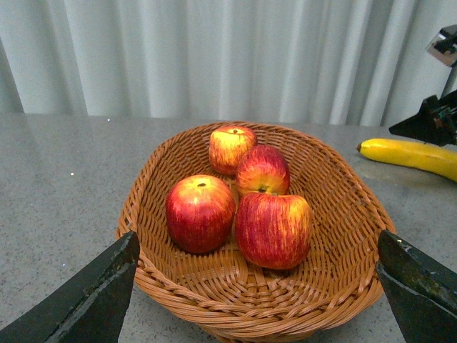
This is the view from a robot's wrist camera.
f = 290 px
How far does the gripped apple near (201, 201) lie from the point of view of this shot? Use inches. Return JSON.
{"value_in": 10.1}
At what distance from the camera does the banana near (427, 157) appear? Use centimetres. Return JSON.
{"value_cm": 45.9}
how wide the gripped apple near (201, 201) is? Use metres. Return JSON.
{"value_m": 0.064}
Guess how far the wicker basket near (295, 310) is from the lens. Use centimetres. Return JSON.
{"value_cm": 16.1}
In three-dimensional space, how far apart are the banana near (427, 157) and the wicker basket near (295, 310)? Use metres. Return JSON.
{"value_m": 0.426}
